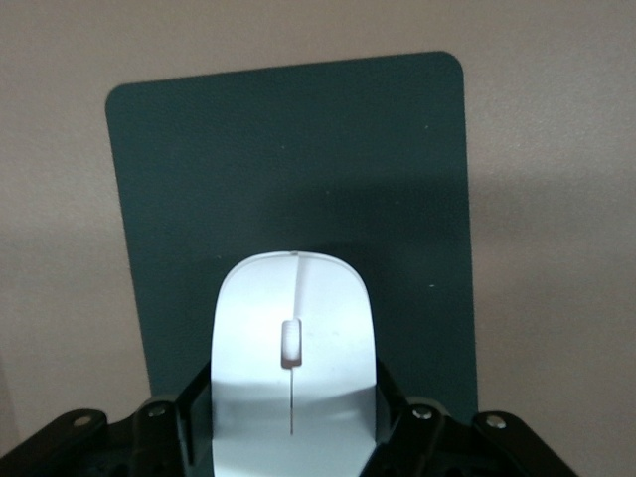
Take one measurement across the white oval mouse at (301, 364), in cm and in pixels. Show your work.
Actual size ≈ 5.5 cm
Edge pixels: (211, 364), (375, 364)
Size in pixels = 375 - 211 = 164 px
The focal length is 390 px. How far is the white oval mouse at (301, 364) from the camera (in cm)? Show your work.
Depth = focal length × actual size / size in pixels = 390 × 5.5 / 164 = 13.1 cm
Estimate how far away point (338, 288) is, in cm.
13.2
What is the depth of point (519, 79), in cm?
17.6
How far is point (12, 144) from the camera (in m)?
0.18
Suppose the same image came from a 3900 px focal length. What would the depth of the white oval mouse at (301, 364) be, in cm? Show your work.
Depth = focal length × actual size / size in pixels = 3900 × 5.5 / 164 = 130.8 cm
